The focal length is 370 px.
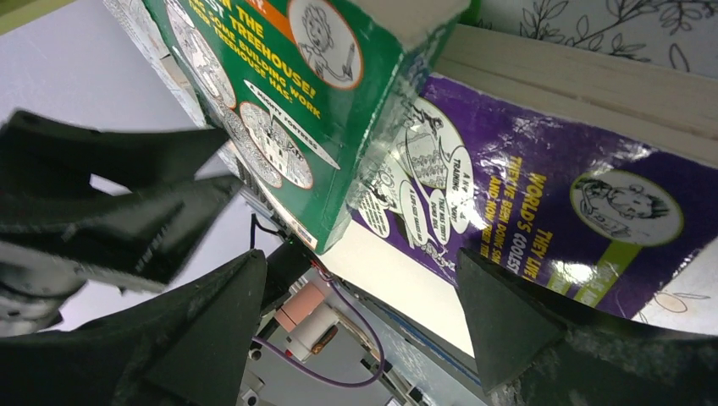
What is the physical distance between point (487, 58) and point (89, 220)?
19.5cm

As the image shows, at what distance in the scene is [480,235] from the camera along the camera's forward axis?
13.6cm

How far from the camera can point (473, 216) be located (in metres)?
0.13

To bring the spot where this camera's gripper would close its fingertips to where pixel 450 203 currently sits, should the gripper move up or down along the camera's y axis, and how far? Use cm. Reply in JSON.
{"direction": "up", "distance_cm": 2.0}

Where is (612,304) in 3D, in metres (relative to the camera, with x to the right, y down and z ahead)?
(0.076, 0.029, 0.109)

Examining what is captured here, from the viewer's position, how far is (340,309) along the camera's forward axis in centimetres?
93.5

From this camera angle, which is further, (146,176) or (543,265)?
(146,176)

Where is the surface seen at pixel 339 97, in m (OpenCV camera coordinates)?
(-0.006, -0.029, 0.098)

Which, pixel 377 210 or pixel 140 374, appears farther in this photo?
pixel 377 210

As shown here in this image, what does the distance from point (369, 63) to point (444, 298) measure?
232 millimetres

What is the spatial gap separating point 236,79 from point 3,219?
13.0 cm

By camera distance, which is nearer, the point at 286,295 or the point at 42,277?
the point at 42,277

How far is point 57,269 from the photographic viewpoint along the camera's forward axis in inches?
7.39

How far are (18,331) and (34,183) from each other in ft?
0.33

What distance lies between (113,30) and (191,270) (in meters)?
0.49

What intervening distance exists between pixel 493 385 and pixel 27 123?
0.900 ft

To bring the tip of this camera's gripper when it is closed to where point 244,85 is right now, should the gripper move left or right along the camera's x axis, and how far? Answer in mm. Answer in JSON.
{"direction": "left", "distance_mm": 43}

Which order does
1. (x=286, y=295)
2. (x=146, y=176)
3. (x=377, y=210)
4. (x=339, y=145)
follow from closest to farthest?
(x=339, y=145), (x=377, y=210), (x=146, y=176), (x=286, y=295)

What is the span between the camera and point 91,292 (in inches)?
27.95

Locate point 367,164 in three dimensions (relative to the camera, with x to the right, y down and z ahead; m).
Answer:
(0.002, -0.015, 0.126)

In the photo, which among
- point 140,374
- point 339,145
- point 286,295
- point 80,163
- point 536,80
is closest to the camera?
point 140,374

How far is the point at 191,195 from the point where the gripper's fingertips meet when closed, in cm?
11.2

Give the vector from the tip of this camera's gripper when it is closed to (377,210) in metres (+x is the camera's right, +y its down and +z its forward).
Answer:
(0.008, -0.017, 0.041)

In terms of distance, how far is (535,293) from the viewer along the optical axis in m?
0.09

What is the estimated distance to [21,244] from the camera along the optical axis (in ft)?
0.56

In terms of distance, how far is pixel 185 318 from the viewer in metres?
0.08

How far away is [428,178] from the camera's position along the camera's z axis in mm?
134
